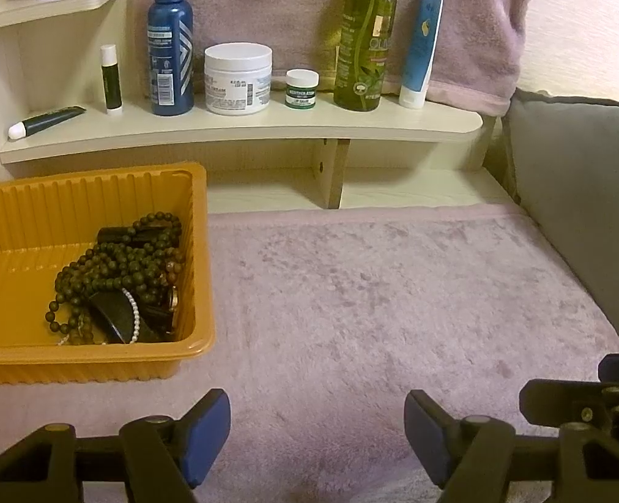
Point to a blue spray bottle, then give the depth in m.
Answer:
(170, 59), 0.373 m

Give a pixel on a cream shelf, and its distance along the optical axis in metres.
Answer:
(238, 129), 0.416 metres

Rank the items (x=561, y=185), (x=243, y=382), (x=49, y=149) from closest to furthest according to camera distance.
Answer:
(x=243, y=382) → (x=49, y=149) → (x=561, y=185)

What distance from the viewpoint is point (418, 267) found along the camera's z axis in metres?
0.41

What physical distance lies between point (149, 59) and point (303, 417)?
0.34 metres

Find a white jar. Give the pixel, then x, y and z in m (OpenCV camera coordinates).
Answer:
(238,78), at (-0.067, -0.164, 0.402)

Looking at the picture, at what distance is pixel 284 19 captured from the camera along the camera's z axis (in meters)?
0.43

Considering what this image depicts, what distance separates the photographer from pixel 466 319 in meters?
0.37

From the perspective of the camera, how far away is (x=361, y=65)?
0.42 metres

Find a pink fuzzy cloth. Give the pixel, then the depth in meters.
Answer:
(390,316), 0.361 meters

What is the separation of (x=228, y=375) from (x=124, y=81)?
327 millimetres

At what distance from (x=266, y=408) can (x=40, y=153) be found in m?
0.32

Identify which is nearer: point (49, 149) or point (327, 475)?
point (327, 475)

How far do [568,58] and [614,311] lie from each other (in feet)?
1.19

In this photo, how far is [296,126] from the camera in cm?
42.5

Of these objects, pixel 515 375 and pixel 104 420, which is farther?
pixel 515 375

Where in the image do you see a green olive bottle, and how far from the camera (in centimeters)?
[365, 46], 40.2 centimeters

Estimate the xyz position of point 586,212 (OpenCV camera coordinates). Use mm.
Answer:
(287, -45, 407)

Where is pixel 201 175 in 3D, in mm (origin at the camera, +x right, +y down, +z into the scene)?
(-99, -70, 404)

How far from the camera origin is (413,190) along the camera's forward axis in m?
0.55

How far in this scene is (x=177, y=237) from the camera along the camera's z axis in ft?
1.26

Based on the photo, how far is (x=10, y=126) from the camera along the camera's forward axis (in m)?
0.36
